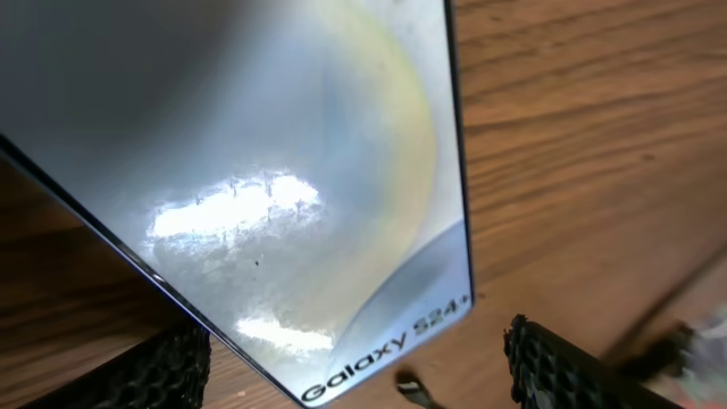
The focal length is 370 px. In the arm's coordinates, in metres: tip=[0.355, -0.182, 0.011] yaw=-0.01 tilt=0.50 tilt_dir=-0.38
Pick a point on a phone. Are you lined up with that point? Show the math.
Phone: pixel (235, 128)
Spot straight below the gripper: (335, 290)
Gap right in the image ~ -0.018 m
Gap up in the image ~ 0.053 m
Image right, in the arm's axes = (cos(yaw), sin(yaw)) = (cos(-0.01), sin(-0.01)) = (1.000, -0.010)
Image up, in the arm's axes = (-sin(yaw), cos(yaw)) = (0.010, 1.000)
Move = gap right * image right + gap up * image up = -0.018 * (1.000, -0.010) + 0.053 * (0.010, 1.000) = (-0.017, 0.053) m
Target = tip + move = (0.355, -0.182) + (-0.017, 0.053) = (0.338, -0.129) m
Distance to move = sqrt((-0.017)**2 + 0.053**2) = 0.056 m
Lined up (within 0.02 m)? 0.056 >= 0.02, so no
